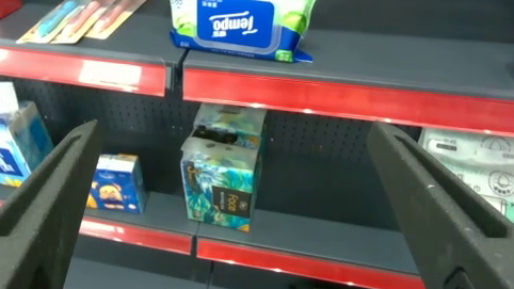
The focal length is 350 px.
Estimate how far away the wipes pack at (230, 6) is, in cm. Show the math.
Physical size ≈ 17.0 cm
Opposite edges: (169, 1), (310, 14)
Size in pixels = √((310 - 169)² + (14 - 1)²) = 142 px
Depth = focal length × physical size / size in pixels = 350 × 17.0 / 142 = 41.9 cm
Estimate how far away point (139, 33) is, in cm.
50.2
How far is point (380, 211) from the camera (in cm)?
77.8
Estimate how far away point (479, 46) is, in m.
0.48
